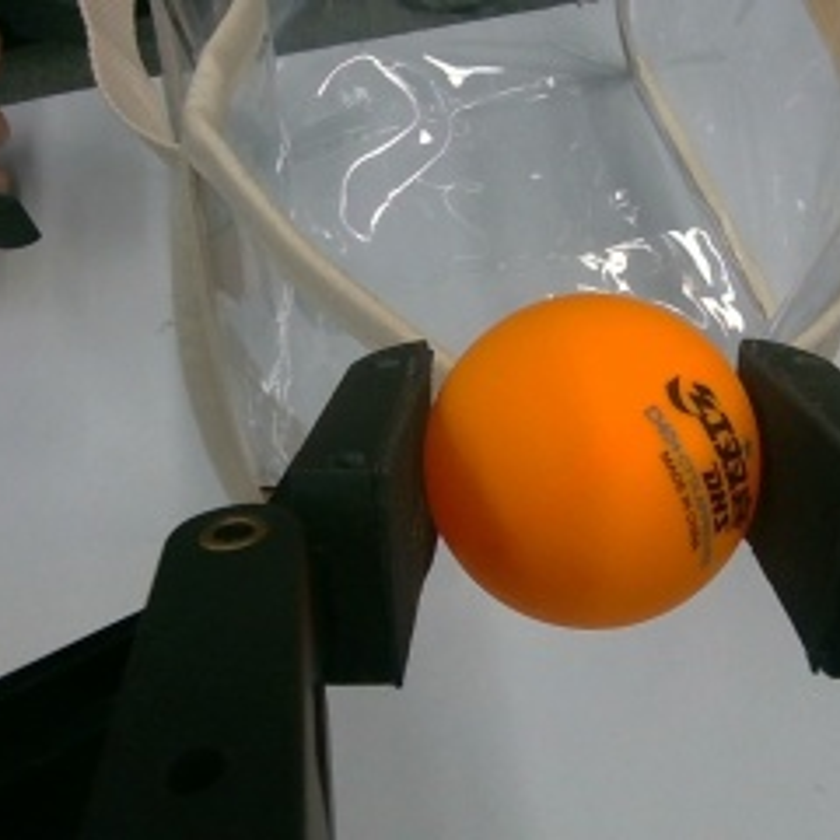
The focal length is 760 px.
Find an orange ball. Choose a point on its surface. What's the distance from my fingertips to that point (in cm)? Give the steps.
Where the fingertips would meet: pixel (591, 464), depth ≈ 11.2 cm
Orange ball: pixel (589, 446), depth ≈ 8.5 cm
Ahead = object depth − fingertip depth = 8.5 − 11.2 = -2.7 cm
Right of the fingertips ≈ -0.2 cm
Down from the fingertips ≈ -0.4 cm
Straight-line distance = √(ahead² + right² + down²) = √((-2.7)² + (-0.2)² + (-0.4)²) = 2.7 cm
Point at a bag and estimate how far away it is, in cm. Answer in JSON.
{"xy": [684, 152], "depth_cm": 38.6}
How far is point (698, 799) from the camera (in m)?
0.281
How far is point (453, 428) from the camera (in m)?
0.093
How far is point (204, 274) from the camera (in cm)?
16.8
